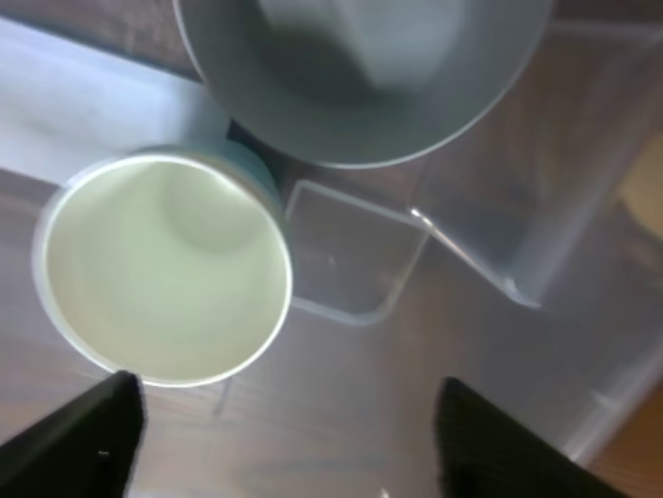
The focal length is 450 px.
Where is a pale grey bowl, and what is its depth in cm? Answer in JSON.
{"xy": [357, 80], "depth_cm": 21.0}
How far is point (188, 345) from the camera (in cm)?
16.2
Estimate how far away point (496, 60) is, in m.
0.158
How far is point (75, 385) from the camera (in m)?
0.290
